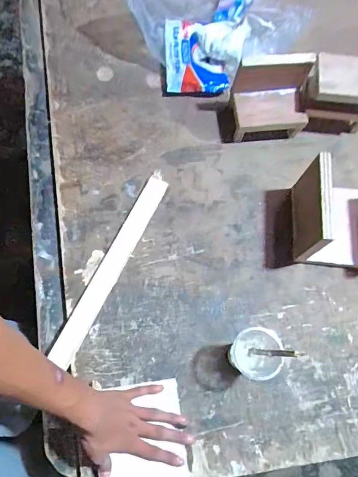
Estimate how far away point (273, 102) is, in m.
0.604
